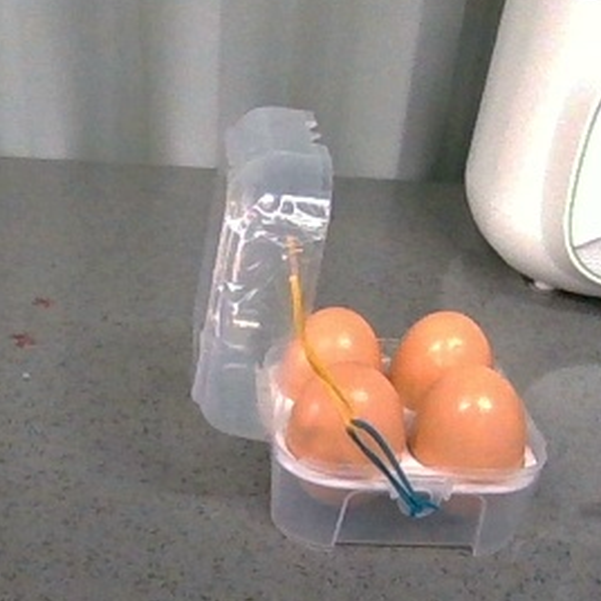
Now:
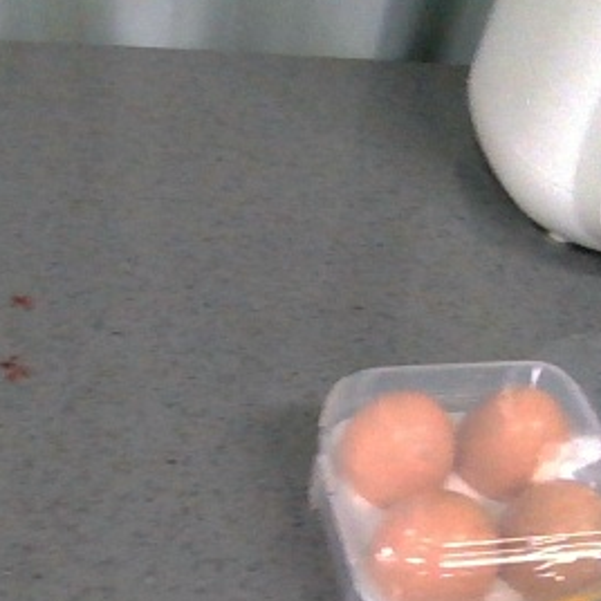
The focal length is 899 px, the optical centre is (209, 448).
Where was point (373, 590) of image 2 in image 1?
[290, 455]
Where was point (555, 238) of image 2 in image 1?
[540, 287]
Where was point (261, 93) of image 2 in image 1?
hidden
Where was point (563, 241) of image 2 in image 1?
[548, 288]
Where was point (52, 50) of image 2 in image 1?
[116, 168]
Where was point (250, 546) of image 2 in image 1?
[197, 455]
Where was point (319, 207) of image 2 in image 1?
[322, 261]
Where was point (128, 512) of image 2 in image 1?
[95, 428]
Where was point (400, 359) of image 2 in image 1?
hidden
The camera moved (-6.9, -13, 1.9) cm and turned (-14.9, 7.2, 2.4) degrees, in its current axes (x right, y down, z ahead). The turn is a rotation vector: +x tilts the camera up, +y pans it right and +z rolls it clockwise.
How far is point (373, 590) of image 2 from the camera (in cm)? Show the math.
Same point in image 1: (290, 455)
Lens distortion: small
Corrected for the turn = (290, 455) rotated by (14.9, -7.2, -2.4) degrees = (172, 215)
Shift in y = 215 - 590 = -375 px
Pixels from centre = 215 - 448 = -233 px
Depth = (focal length · move down - pixels from centre · move ahead) / shift = (899 · (-13) - (-233) · 1.9) / (-375) = (-11687 - (-442.7)) / (-375) = -11244.3 / (-375) = 30.0 cm
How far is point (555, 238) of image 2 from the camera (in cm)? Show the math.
Same point in image 1: (540, 287)
Lens distortion: small
Corrected for the turn = (540, 287) rotated by (14.9, -7.2, -2.4) degrees = (426, 27)
Shift in y = 27 - 238 = -211 px
Pixels from centre = 27 - 448 = -421 px
Depth = (focal length · move down - pixels from centre · move ahead) / shift = (899 · (-13) - (-421) · 1.9) / (-211) = (-11687 - (-799.9)) / (-211) = -10887.1 / (-211) = 51.6 cm
